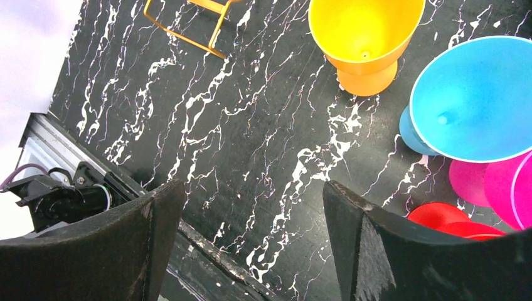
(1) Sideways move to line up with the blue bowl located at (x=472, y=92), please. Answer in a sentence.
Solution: My estimate is 0.192 m right.
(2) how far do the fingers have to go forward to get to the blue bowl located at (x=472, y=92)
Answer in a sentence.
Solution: The blue bowl located at (x=472, y=92) is 0.110 m ahead.
